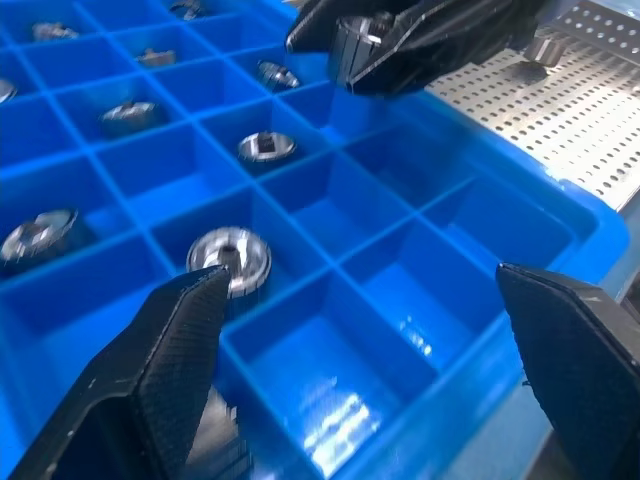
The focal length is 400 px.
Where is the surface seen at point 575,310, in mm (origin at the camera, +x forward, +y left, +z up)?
(72, -47, -12)

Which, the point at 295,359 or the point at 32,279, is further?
the point at 295,359

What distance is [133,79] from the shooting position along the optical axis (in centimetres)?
22.7

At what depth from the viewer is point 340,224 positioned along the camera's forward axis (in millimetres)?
218

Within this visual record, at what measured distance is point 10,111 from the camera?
0.640ft

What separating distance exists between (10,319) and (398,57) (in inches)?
6.17

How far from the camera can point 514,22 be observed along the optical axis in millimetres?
131

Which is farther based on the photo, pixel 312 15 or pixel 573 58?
pixel 573 58

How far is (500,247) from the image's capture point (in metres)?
0.21

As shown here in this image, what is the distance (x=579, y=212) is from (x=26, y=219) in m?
0.26

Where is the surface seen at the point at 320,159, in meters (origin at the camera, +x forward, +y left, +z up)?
(0.208, 0.000, 0.044)

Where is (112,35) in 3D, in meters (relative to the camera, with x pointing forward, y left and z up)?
(0.252, 0.135, 0.136)

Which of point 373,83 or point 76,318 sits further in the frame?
point 76,318

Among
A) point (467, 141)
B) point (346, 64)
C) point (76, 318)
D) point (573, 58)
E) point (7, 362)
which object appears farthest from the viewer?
point (573, 58)

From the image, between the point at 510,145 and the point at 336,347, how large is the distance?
0.14m

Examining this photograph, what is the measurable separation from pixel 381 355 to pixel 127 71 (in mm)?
231

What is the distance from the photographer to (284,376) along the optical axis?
162 millimetres

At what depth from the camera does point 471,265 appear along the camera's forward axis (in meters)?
0.18

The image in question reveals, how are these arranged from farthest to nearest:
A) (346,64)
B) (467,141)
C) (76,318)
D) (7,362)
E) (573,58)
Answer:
(573,58)
(467,141)
(76,318)
(346,64)
(7,362)

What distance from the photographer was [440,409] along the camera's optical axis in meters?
0.11

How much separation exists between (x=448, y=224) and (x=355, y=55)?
0.13 m

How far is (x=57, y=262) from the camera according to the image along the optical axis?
0.15 meters

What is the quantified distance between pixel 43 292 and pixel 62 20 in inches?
8.94
